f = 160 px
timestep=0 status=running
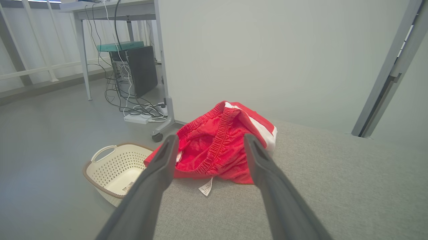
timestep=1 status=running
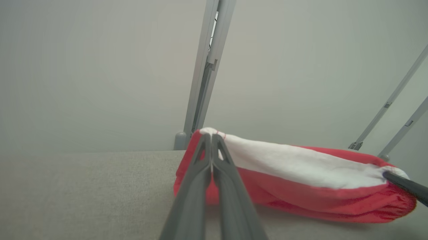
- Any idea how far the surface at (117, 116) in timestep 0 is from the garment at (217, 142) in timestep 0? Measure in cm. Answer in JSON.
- {"answer_cm": 134.6}
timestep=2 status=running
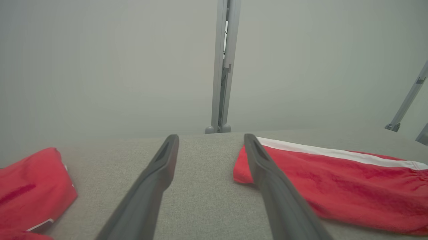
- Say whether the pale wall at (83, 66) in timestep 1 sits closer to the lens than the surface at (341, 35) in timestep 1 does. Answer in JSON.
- {"answer": true}
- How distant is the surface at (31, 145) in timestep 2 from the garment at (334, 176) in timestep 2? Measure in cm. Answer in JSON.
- {"answer_cm": 101.1}
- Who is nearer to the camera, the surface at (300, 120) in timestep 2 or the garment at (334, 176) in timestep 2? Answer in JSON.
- {"answer": "garment at (334, 176) in timestep 2"}
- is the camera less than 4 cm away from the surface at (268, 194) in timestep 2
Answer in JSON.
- {"answer": false}
